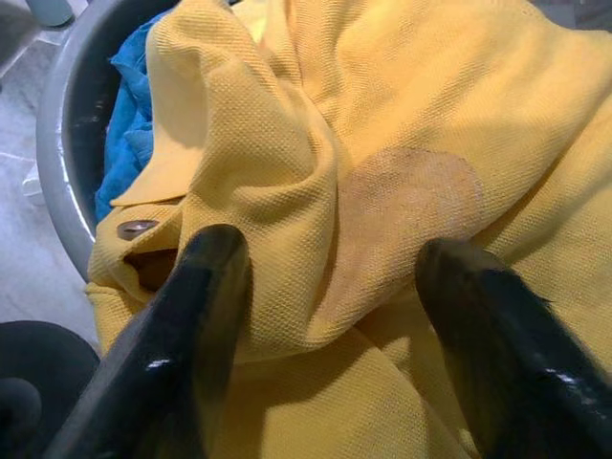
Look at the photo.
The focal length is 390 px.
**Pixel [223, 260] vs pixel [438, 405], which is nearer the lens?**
pixel [223, 260]

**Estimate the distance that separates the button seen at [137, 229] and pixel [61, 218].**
6.6cm

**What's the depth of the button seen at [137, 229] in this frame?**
12.0cm

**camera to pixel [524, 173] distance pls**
10.9cm

